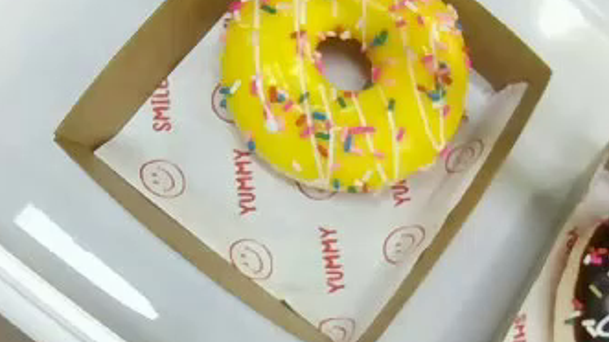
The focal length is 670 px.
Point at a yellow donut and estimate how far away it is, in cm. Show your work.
Location: (335, 138)
Opposite edges: (223, 57), (466, 84)
Size in pixels = √((466 - 223)² + (84 - 57)²) = 244 px
Actual size ≈ 9.0 cm
Distance = focal length · actual size / size in pixels = 670 · 9.0 / 244 = 24.7 cm
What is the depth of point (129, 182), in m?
0.244
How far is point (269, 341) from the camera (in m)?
0.240
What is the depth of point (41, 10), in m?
0.250
